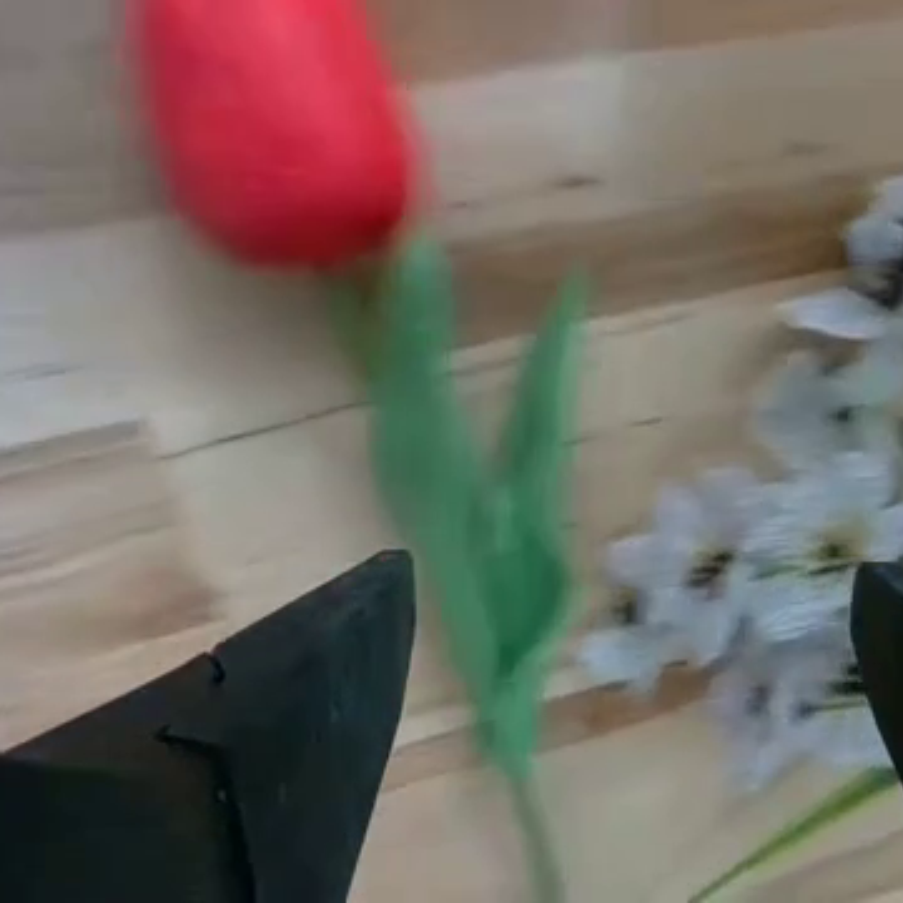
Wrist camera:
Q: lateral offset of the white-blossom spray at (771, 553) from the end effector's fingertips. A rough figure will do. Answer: The TCP must translate sideways to align with the white-blossom spray at (771, 553), by 1 inch right.
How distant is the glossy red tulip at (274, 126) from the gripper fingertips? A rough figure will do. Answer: The separation between the fingertips and the glossy red tulip at (274, 126) measures 3 inches.
